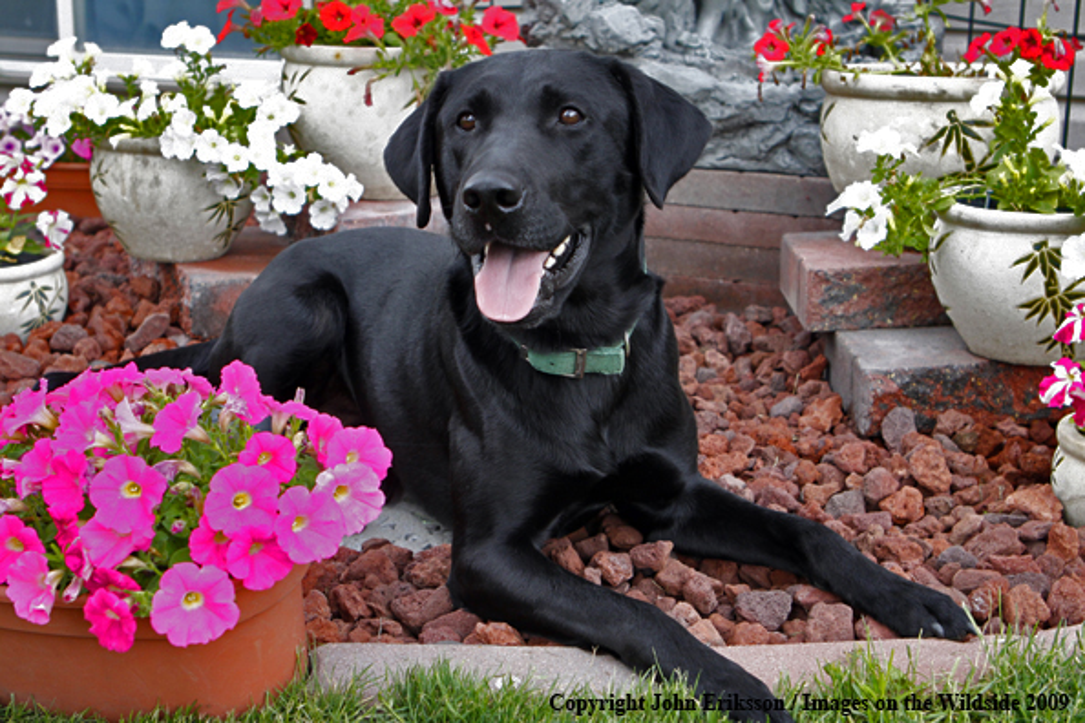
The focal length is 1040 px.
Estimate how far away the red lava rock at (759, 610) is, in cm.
218.4
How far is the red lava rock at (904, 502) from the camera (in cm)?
258.4
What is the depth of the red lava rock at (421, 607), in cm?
224.2
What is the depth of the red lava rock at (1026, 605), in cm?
206.6
